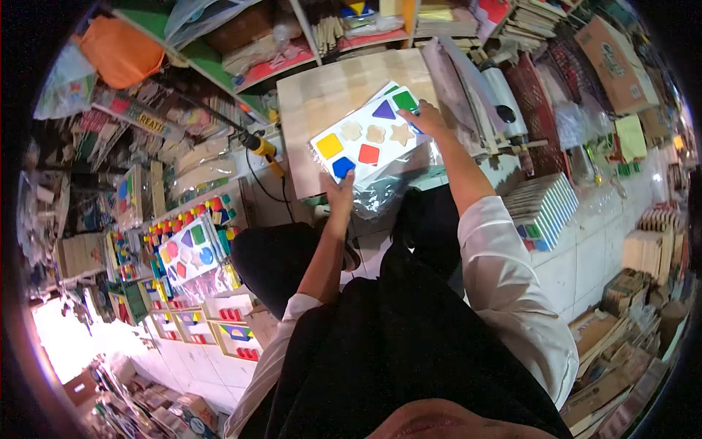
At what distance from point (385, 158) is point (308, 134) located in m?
0.23

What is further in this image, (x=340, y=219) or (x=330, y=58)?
(x=330, y=58)

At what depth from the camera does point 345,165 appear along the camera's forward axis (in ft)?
1.75

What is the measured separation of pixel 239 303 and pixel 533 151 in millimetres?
1582

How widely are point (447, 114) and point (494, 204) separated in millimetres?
384

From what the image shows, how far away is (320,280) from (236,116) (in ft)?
3.11

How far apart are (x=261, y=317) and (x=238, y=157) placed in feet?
2.40

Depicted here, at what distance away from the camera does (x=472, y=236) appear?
11.69 inches

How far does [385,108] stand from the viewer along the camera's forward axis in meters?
0.53

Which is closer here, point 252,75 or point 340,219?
point 340,219

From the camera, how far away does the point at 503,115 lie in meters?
0.35

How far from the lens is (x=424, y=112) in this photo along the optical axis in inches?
19.06

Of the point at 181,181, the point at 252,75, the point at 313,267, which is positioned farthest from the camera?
the point at 181,181

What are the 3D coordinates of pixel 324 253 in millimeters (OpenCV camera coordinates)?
(-72, 61, 432)

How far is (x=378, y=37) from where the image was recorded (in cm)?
50.3

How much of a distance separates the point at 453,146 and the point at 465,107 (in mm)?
205

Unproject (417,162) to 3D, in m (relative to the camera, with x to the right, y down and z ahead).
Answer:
(0.152, -0.158, 0.575)

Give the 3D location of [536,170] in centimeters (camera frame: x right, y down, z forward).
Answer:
(81.2, -23.9, 78.4)

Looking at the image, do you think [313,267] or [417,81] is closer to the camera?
[313,267]

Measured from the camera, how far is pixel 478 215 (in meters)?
0.30

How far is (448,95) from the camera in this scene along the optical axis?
52.1 cm

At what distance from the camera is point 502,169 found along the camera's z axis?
34.22 inches

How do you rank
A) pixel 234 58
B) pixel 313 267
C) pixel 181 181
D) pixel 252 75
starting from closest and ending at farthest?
pixel 313 267 < pixel 234 58 < pixel 252 75 < pixel 181 181
